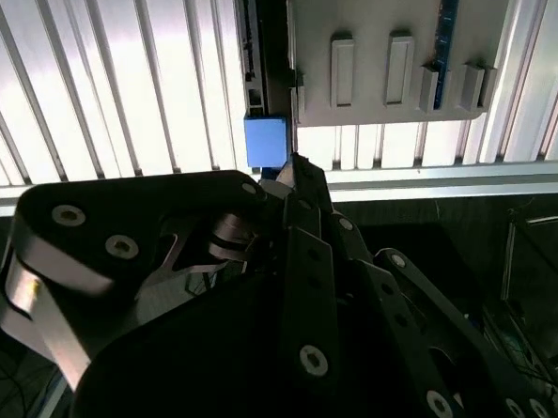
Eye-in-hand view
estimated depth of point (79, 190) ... 8.1 centimeters.
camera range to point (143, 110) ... 34.0 centimeters.
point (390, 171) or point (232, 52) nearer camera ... Point (232, 52).
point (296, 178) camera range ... 14.5 centimeters.
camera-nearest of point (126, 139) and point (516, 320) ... Point (126, 139).
